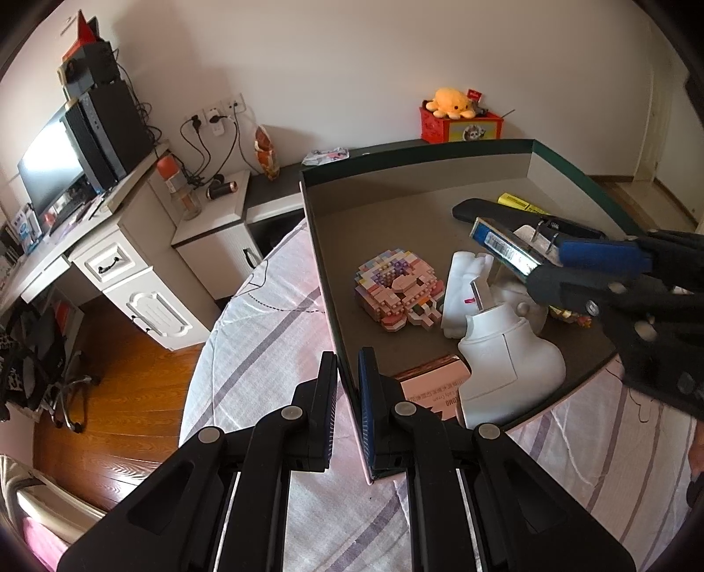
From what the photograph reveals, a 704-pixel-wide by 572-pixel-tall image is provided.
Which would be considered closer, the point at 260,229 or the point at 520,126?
the point at 260,229

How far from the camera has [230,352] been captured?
0.599 feet

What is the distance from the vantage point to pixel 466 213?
219mm

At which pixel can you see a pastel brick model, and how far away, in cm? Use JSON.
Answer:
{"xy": [396, 291], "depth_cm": 16.4}

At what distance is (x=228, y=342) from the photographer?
189 millimetres

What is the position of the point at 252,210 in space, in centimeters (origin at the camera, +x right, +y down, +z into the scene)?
(-32.5, -27.5, 88.5)

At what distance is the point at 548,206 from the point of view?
0.230 m

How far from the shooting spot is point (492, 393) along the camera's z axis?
92mm

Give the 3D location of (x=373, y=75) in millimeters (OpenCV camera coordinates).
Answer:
(114, -863, 843)

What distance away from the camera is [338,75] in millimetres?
819

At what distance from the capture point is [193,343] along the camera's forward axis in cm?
103.2

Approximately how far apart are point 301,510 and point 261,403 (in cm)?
7.2

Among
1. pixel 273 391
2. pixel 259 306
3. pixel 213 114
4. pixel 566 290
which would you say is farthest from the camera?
pixel 213 114

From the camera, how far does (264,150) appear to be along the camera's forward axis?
2.998ft

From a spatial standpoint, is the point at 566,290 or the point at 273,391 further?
the point at 273,391

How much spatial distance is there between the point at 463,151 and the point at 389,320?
19.5cm

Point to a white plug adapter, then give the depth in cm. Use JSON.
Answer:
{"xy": [506, 352], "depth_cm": 9.7}

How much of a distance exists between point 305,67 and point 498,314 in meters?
1.110

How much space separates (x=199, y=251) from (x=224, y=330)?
822 millimetres

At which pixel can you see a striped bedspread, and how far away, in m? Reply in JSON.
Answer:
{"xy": [264, 317], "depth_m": 0.198}
